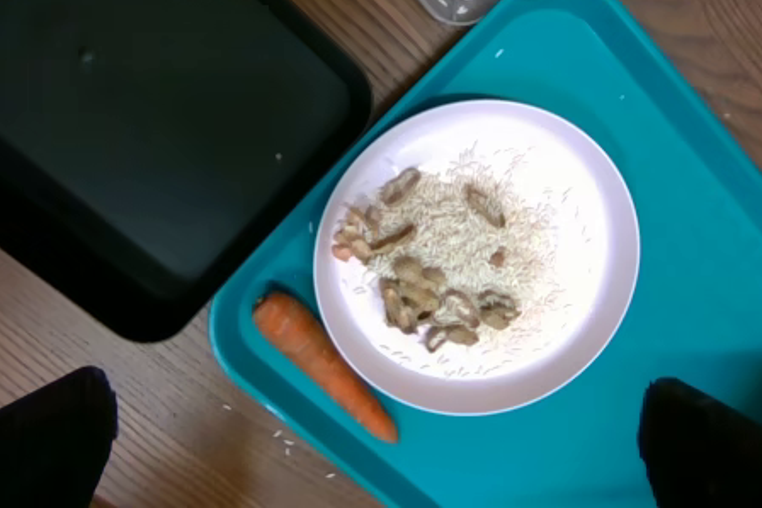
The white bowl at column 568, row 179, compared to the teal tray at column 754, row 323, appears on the left side in the image.
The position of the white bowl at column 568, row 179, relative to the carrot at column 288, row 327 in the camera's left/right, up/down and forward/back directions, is 0.160 metres to the right, 0.083 metres up and 0.013 metres forward.
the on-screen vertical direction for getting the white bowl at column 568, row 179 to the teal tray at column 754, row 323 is down
